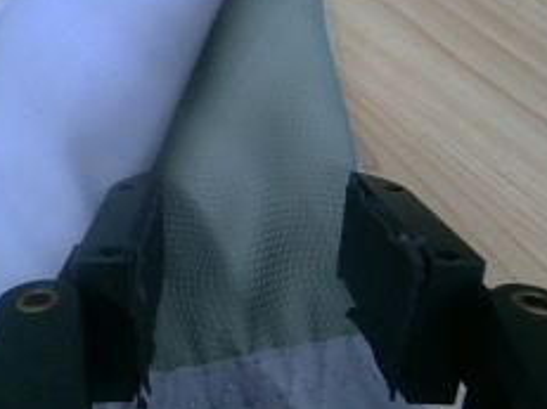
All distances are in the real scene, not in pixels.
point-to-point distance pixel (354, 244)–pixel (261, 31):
6.1 cm.
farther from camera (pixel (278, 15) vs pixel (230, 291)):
Pixel (278, 15).
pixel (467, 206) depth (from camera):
14.5 cm.
